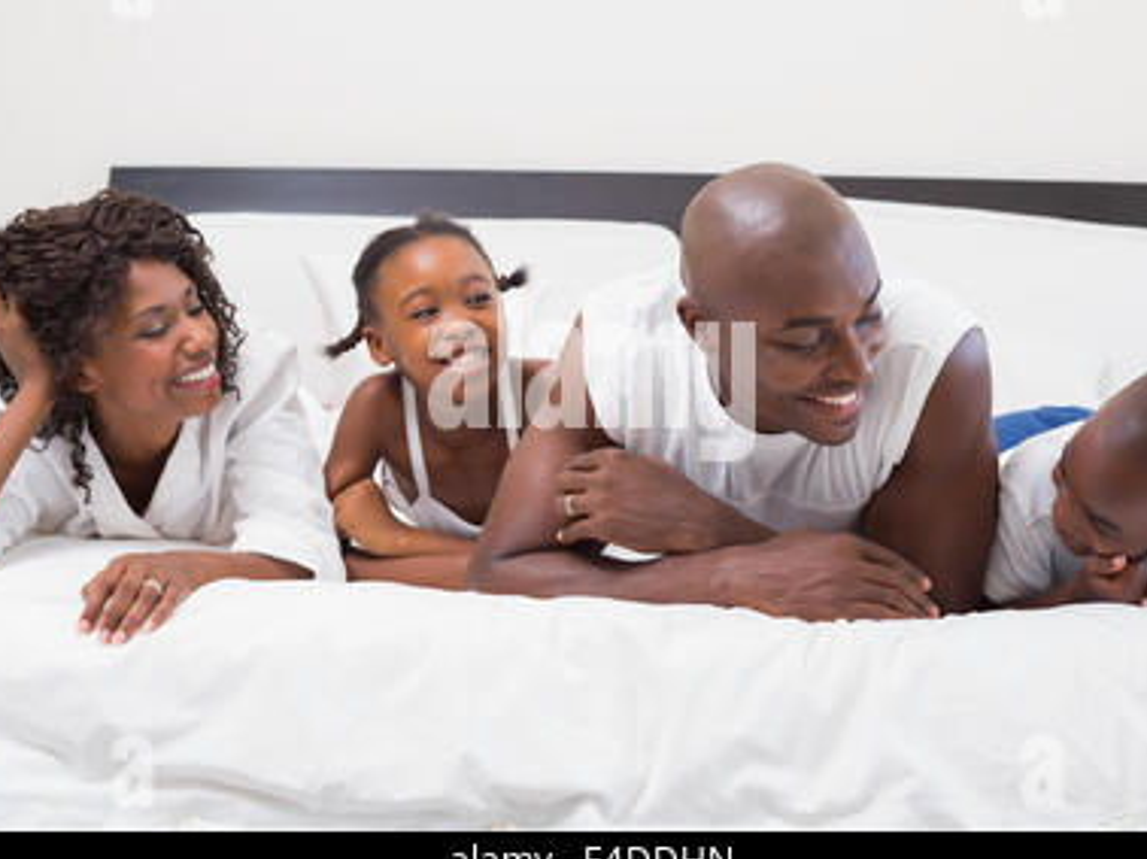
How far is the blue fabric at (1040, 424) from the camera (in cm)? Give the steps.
Endpoints: (997, 448), (1091, 409)
Physical span ≈ 14.1 cm
Span in pixels = √((1091 - 997)² + (448 - 409)²) = 102 px
Focal length ≈ 1210 px
Distance from the camera = focal length · physical span / span in pixels = 1210 · 14.1 / 102 = 167.3 cm
